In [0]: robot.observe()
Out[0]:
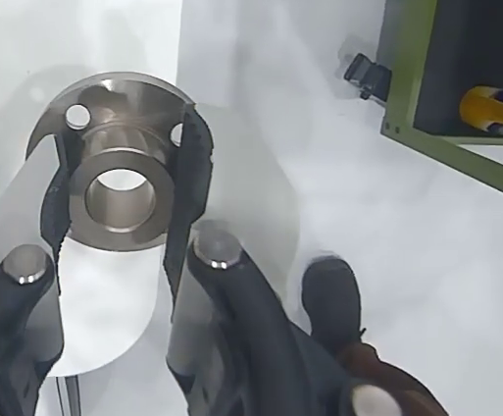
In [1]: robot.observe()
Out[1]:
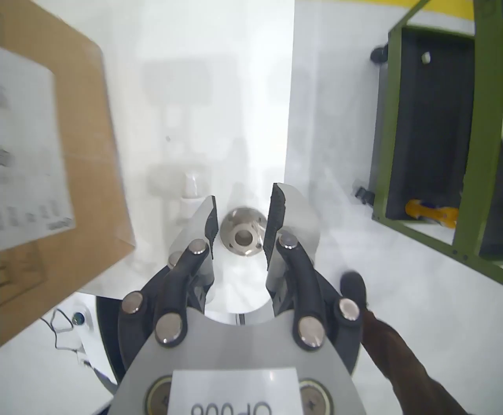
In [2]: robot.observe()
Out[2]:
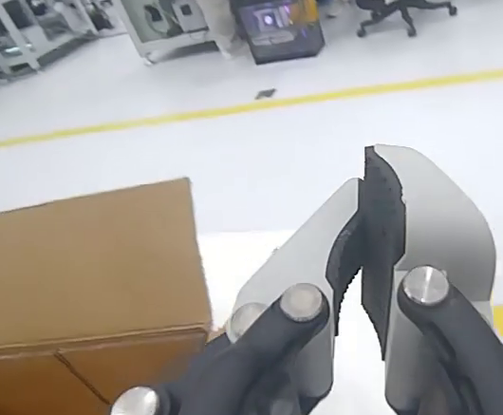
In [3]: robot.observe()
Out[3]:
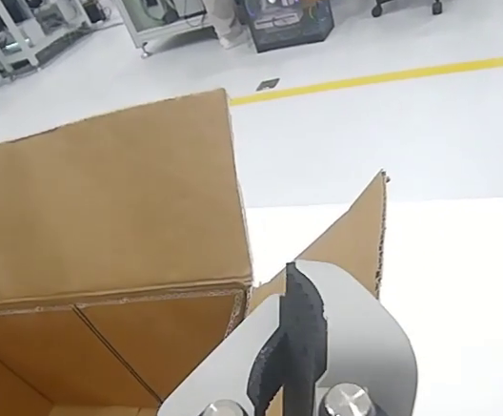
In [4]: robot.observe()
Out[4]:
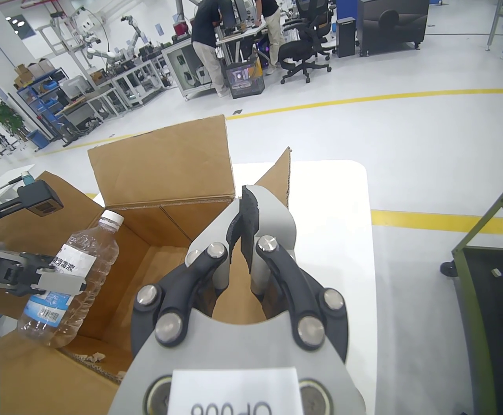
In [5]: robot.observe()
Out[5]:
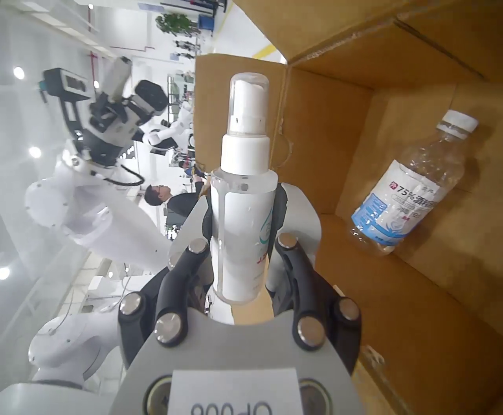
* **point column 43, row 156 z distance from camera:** 3815 mm
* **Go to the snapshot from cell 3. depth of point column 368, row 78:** 2380 mm
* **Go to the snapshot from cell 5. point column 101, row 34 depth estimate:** 5025 mm
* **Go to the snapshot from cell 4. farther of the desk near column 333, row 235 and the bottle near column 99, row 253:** the desk
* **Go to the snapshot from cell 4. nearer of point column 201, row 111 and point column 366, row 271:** point column 366, row 271
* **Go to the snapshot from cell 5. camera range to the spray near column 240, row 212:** 100 mm
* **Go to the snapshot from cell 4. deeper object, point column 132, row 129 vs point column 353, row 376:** point column 132, row 129
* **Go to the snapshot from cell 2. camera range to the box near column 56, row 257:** 429 mm
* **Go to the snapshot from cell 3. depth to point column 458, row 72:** 2142 mm
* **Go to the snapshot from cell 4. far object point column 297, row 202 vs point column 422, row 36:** point column 422, row 36
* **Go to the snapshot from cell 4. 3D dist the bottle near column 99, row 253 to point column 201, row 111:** 3103 mm
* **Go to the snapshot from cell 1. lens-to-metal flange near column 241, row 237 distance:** 199 mm
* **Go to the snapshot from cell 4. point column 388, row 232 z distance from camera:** 935 mm
